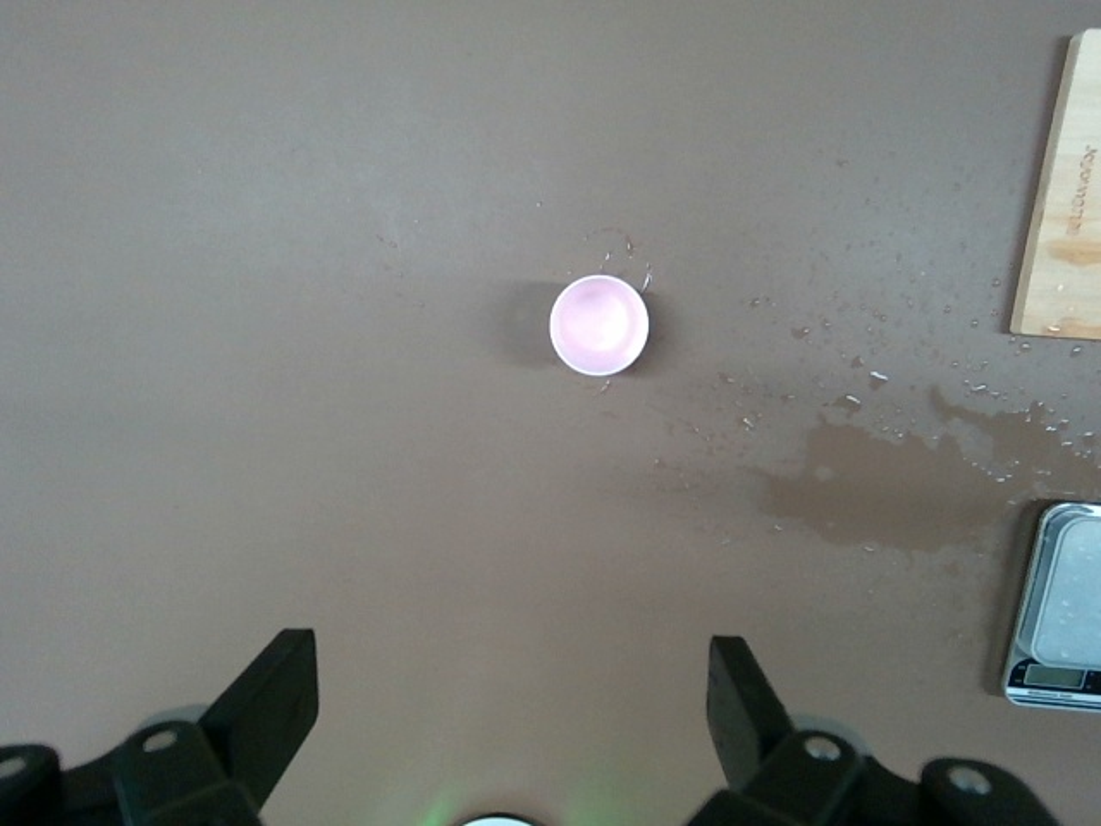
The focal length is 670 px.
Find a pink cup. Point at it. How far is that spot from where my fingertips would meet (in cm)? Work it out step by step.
Where the fingertips would meet: at (513, 672), depth ≈ 16.4 cm
Pink cup: at (597, 317), depth ≈ 54.1 cm
Ahead = object depth - fingertip depth = 54.1 - 16.4 = 37.7 cm
Right of the fingertips ≈ 4.4 cm
Down from the fingertips ≈ -14.5 cm
Straight-line distance = sqrt(ahead^2 + right^2 + down^2) = sqrt(37.7^2 + 4.4^2 + (-14.5)^2) = 40.6 cm
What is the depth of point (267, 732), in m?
0.13
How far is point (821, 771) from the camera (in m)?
0.10
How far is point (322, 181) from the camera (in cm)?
58.3
